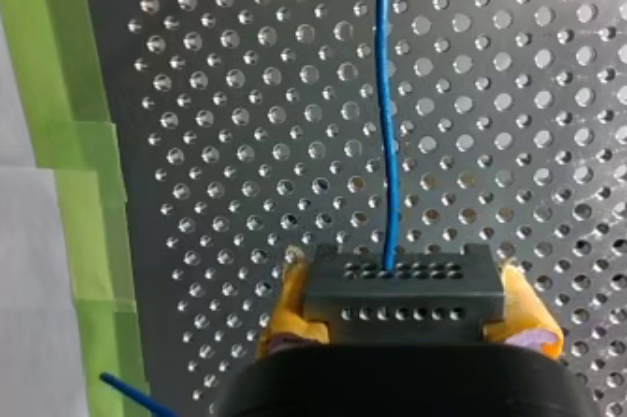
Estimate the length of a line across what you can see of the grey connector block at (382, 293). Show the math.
Real span ≈ 4.1 cm
Edge pixels: (304, 293), (502, 293)
Span in pixels = 502 − 304 = 198 px
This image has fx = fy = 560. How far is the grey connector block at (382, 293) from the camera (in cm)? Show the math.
Distance from the camera = focal length × real span ÷ span in pixels = 560 × 4.1 ÷ 198 = 11.6 cm
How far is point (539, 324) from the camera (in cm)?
11.4
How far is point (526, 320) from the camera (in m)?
0.115
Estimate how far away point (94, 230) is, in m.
0.330
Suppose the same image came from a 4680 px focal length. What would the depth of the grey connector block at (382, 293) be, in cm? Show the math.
Distance from the camera = focal length × real span ÷ span in pixels = 4680 × 4.1 ÷ 198 = 96.9 cm
